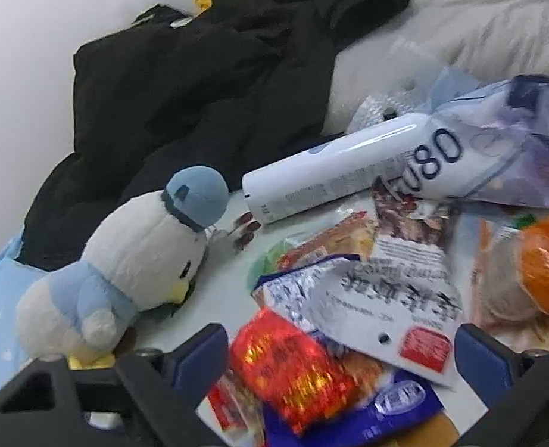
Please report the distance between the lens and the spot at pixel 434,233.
The range from the camera to the spot at pixel 434,233 is 313 mm.
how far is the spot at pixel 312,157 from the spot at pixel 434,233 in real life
Going straight from the spot at pixel 434,233 to the spot at pixel 312,157 covers 174 mm.
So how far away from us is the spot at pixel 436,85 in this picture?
The picture puts the spot at pixel 436,85 at a depth of 458 mm.
